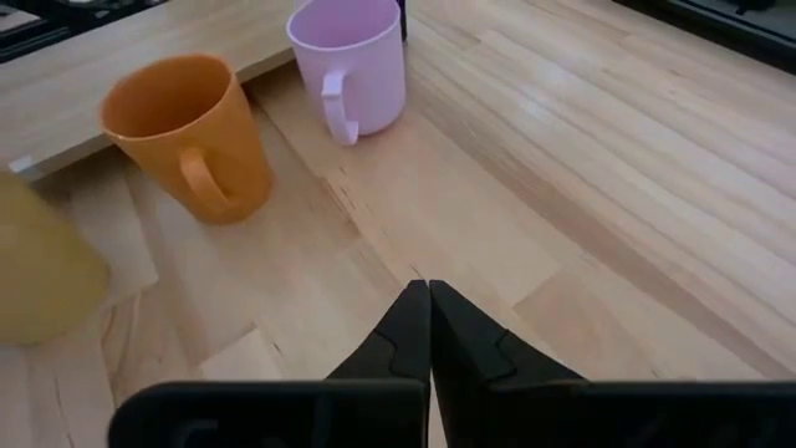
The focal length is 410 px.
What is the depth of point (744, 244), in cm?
26.3
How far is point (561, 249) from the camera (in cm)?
27.4
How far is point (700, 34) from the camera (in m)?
0.39
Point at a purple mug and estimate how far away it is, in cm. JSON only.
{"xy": [351, 62], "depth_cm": 28.9}
